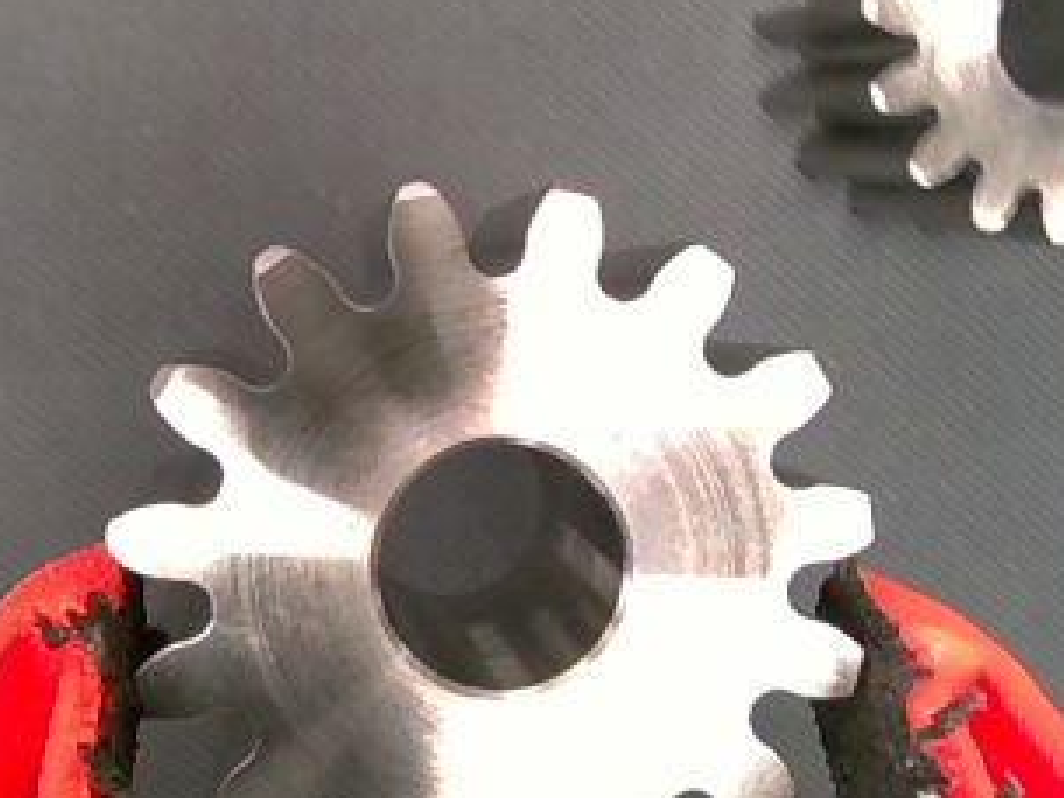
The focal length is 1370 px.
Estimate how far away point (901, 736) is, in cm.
7.9
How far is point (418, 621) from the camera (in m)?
0.091
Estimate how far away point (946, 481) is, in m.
0.166
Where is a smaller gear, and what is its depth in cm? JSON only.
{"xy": [1013, 22], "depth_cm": 14.0}
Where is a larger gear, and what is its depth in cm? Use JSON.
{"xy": [523, 768], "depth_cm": 8.4}
